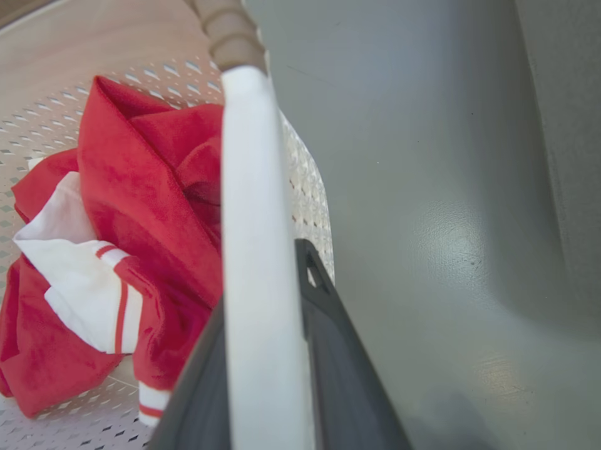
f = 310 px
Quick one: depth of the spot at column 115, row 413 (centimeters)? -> Close to 18.8 centimeters.
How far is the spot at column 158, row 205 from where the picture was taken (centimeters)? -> The spot at column 158, row 205 sits about 13.1 centimeters away.
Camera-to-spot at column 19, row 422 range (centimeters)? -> 16.9 centimeters or so.
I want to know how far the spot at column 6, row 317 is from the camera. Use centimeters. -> Approximately 19.4 centimeters.
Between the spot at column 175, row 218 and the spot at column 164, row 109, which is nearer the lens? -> I'd say the spot at column 175, row 218.
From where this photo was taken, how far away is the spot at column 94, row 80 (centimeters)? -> Approximately 13.4 centimeters.
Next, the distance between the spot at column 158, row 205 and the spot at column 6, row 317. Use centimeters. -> ~18.0 centimeters
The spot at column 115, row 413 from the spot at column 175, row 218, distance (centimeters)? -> Around 15.7 centimeters, point to point.
